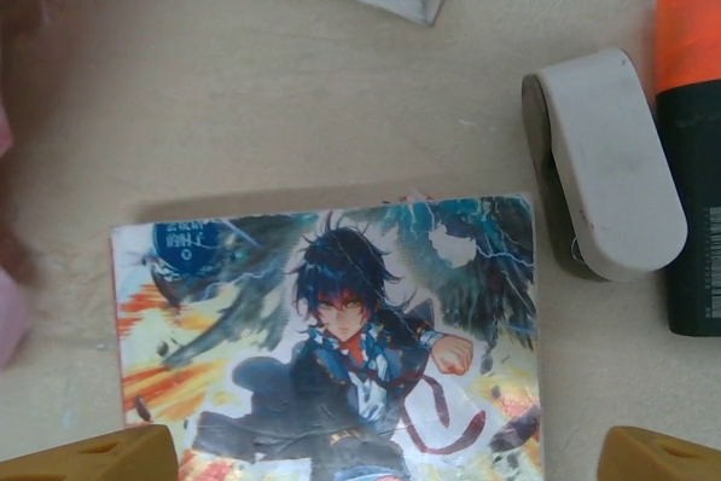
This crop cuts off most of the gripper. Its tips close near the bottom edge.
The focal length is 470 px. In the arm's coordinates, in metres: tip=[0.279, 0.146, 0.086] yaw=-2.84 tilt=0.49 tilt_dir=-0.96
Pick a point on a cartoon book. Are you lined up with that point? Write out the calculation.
Cartoon book: at (338, 389)
Where the gripper would land: (422, 394)
Error right in the picture ≈ -0.027 m
Error up in the picture ≈ 0.001 m
Picture right, in the arm's axes = (cos(yaw), sin(yaw)) = (cos(-2.84), sin(-2.84)) = (-0.955, -0.297)
Picture up, in the arm's axes = (-sin(yaw), cos(yaw)) = (0.297, -0.955)
Move = error right × picture right + error up × picture up = -0.027 × (-0.955, -0.297) + 0.001 × (0.297, -0.955) = (0.026, 0.007) m
New position = tip + move = (0.279, 0.146) + (0.026, 0.007) = (0.305, 0.153) m
Distance to move = √(0.026² + 0.007²) = 0.027 m
Lined up (within 0.02 m)? 0.027 ≥ 0.02, so no
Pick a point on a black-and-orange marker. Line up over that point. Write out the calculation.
Black-and-orange marker: at (713, 172)
Where the gripper would land: (422, 394)
Error right in the picture ≈ 0.085 m
Error up in the picture ≈ 0.067 m
Picture right, in the arm's axes = (cos(yaw), sin(yaw)) = (cos(-2.84), sin(-2.84)) = (-0.955, -0.297)
Picture up, in the arm's axes = (-sin(yaw), cos(yaw)) = (0.297, -0.955)
Move = error right × picture right + error up × picture up = 0.085 × (-0.955, -0.297) + 0.067 × (0.297, -0.955) = (-0.061, -0.089) m
New position = tip + move = (0.279, 0.146) + (-0.061, -0.089) = (0.218, 0.057) m
Distance to move = √((-0.061)² + (-0.089)²) = 0.108 m
Lined up before the move (within 0.02 m)? 0.108 ≥ 0.02, so no
